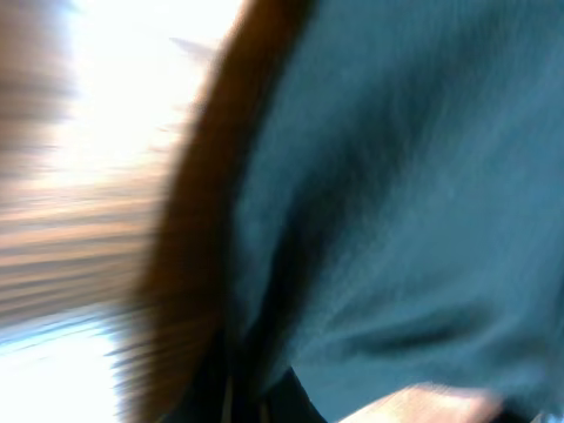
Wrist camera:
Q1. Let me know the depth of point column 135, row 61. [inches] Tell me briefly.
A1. It's about 2.9 inches away.

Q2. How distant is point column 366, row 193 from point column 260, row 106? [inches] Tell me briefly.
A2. Around 1.6 inches.

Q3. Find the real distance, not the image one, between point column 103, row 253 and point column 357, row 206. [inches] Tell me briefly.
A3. Looks like 2.7 inches.

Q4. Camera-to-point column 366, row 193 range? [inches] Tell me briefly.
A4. Around 4.4 inches.

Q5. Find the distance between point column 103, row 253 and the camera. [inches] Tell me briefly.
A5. Depth: 3.3 inches.

